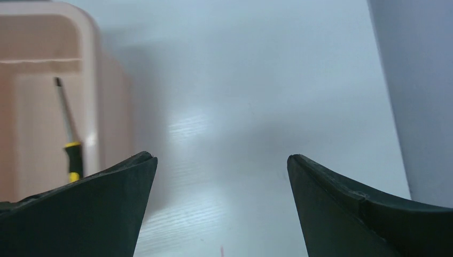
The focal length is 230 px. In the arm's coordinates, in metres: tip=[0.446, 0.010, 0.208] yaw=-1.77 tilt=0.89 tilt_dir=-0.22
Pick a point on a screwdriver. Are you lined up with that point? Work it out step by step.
Screwdriver: at (72, 147)
Where the gripper would land if it went straight down: (220, 142)
Offset right in the picture ≈ -0.209 m
Offset up in the picture ≈ -0.007 m
Picture right, in the arm's axes = (cos(yaw), sin(yaw)) = (cos(-1.77), sin(-1.77)) = (-0.198, -0.980)
Picture up, in the arm's axes = (-sin(yaw), cos(yaw)) = (0.980, -0.198)
Move = offset right * picture right + offset up * picture up = -0.209 * (-0.198, -0.980) + (-0.007) * (0.980, -0.198) = (0.035, 0.206) m
New position = tip + move = (0.446, 0.010) + (0.035, 0.206) = (0.481, 0.216) m
Length of the move = sqrt(0.035^2 + 0.206^2) = 0.209 m
Lined up (within 0.02 m)? 0.209 >= 0.02, so no
